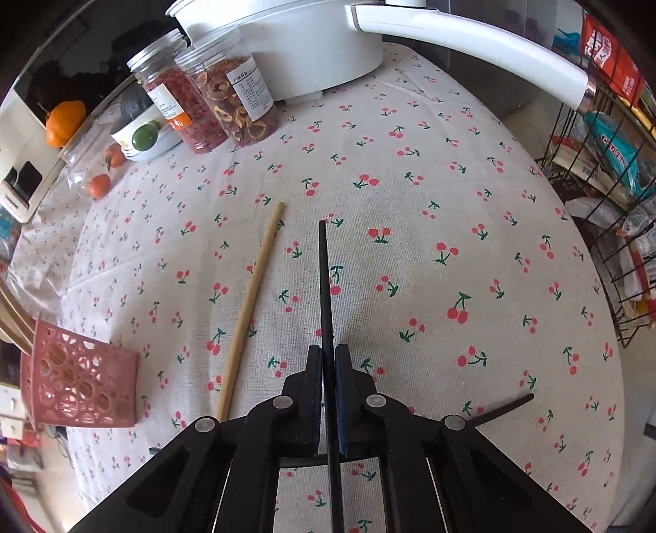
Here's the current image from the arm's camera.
Question: What distance is the black chopstick located at <325, 287> from the camera at? Answer in cm. No need to be exact. Spell it out.
Answer: fourteen centimetres

Question: What distance is there between the black chopstick located at <325, 287> and pixel <515, 265>? Answer in cm. No need to be exact. Spell it out.
Answer: twelve centimetres

Question: For the log: distance between pixel <441, 340> and pixel <486, 374>? Answer in cm. No need to be exact. Spell it out.
Answer: three centimetres

Question: Pixel <248, 113> vs pixel <247, 308>, which is nearer the lens?
Answer: pixel <247, 308>

Question: Tell me which of pixel <220, 218> and pixel <486, 374> is more distant from the lens.
Answer: pixel <220, 218>

Question: Depth estimate for pixel <506, 448>, please. Answer in cm. No need to be exact. Spell it out.
Answer: nine centimetres

Question: Where along the depth axis is pixel <515, 265>, counting from the camera? Answer in cm. No need to be exact. Spell it out.
Answer: thirteen centimetres

